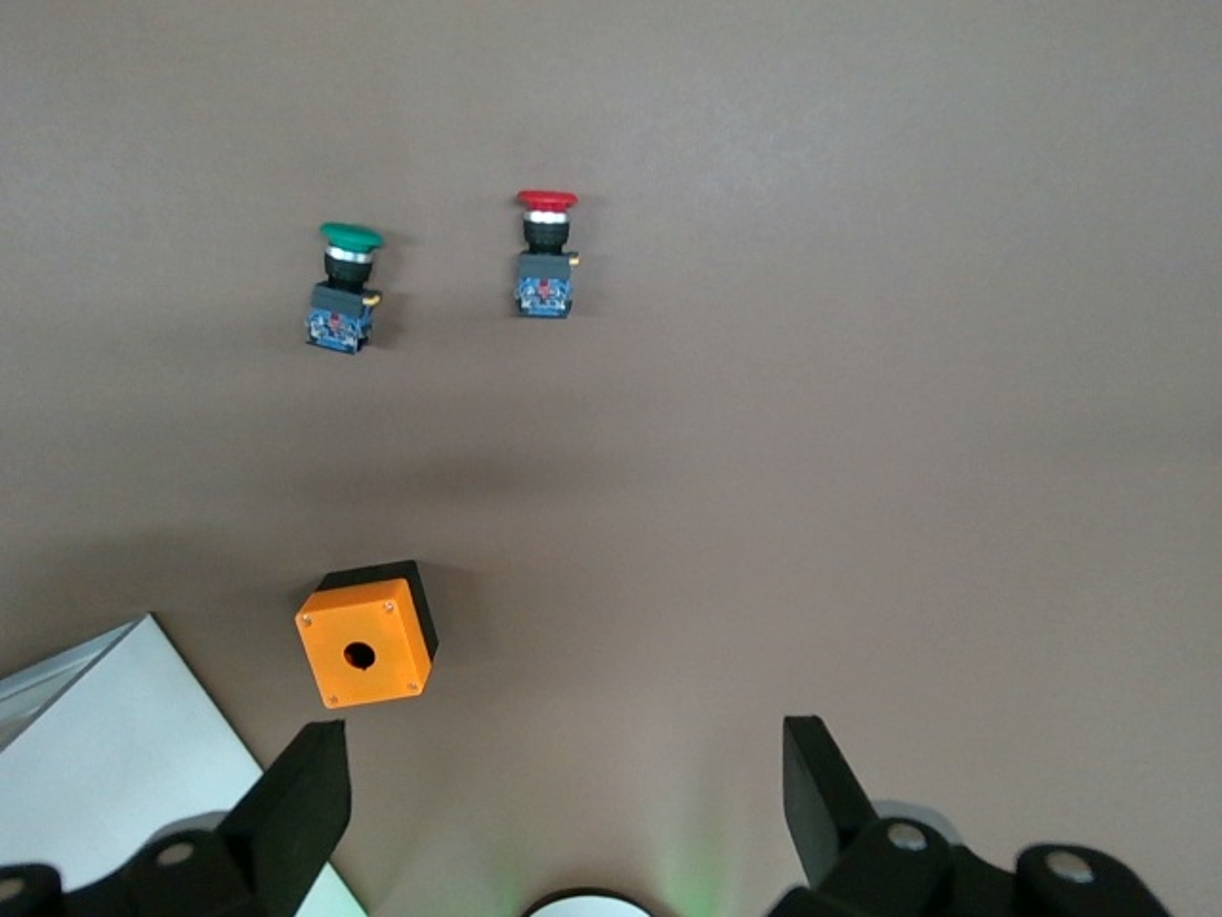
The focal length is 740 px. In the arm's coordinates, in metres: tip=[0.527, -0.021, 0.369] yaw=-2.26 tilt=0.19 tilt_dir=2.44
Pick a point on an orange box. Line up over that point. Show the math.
Orange box: at (367, 631)
Going straight down, the gripper lands at: (595, 387)
Offset right in the picture ~ -0.160 m
Offset up in the picture ~ -0.158 m
Picture right, in the arm's axes = (cos(yaw), sin(yaw)) = (cos(-2.26), sin(-2.26)) = (-0.636, -0.772)
Picture up, in the arm's axes = (-sin(yaw), cos(yaw)) = (0.772, -0.636)
Move = offset right * picture right + offset up * picture up = -0.160 * (-0.636, -0.772) + (-0.158) * (0.772, -0.636) = (-0.020, 0.224) m
Goal = tip + move = (0.527, -0.021) + (-0.020, 0.224) = (0.507, 0.203) m
Distance to move = sqrt((-0.020)**2 + 0.224**2) = 0.225 m
Already lined up (within 0.02 m)? 0.225 >= 0.02, so no
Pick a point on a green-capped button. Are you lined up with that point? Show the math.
Green-capped button: at (350, 237)
Going straight down, the gripper lands at: (595, 387)
Offset right in the picture ~ -0.151 m
Offset up in the picture ~ 0.103 m
Picture right, in the arm's axes = (cos(yaw), sin(yaw)) = (cos(-2.26), sin(-2.26)) = (-0.636, -0.772)
Picture up, in the arm's axes = (-sin(yaw), cos(yaw)) = (0.772, -0.636)
Move = offset right * picture right + offset up * picture up = -0.151 * (-0.636, -0.772) + 0.103 * (0.772, -0.636) = (0.176, 0.051) m
Goal = tip + move = (0.527, -0.021) + (0.176, 0.051) = (0.703, 0.030) m
Distance to move = sqrt(0.176**2 + 0.051**2) = 0.183 m
Lined up (within 0.02 m)? 0.183 >= 0.02, so no
